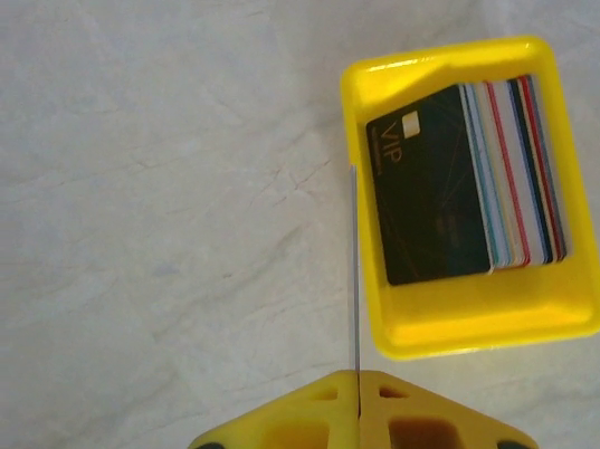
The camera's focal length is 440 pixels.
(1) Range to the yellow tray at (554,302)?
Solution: I'd estimate 0.204 meters.
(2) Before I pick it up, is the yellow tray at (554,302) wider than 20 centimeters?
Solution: No
